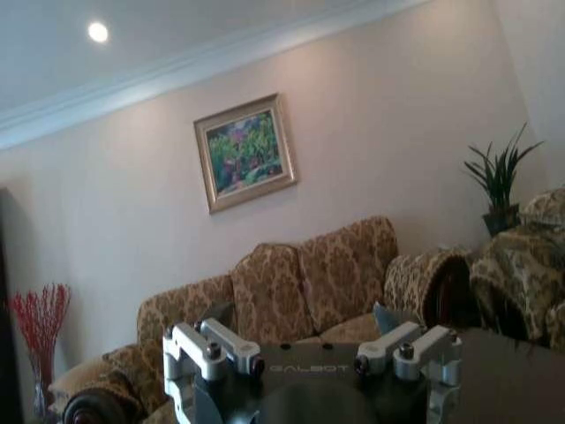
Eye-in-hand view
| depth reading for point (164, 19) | 7.6 feet |
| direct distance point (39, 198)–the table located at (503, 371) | 11.1 feet |
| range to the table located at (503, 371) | 2.4 feet |
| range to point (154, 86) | 8.8 feet |
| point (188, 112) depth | 8.7 feet |
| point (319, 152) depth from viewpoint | 8.6 feet |
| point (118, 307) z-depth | 8.1 feet |
